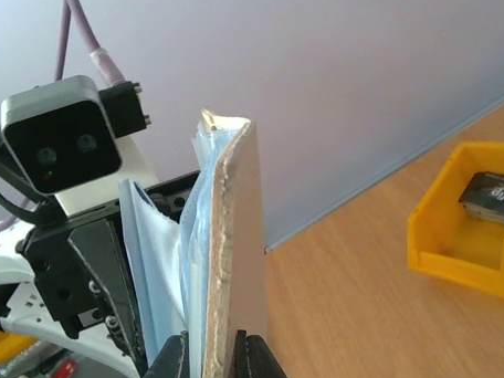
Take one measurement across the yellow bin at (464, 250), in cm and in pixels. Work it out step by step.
True size ≈ 18.0 cm
Edge pixels: (450, 280), (503, 143)
Apparent size = √((503 - 450)² + (280 - 143)²) = 147 px
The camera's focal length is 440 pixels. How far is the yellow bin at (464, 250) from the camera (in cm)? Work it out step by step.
Distance = focal length · true size / apparent size = 440 · 18.0 / 147 = 53.9 cm
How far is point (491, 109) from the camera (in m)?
0.706
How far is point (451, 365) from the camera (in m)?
0.468
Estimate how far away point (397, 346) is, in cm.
51.9
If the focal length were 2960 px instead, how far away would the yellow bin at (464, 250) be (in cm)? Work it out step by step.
Distance = focal length · true size / apparent size = 2960 · 18.0 / 147 = 362.4 cm
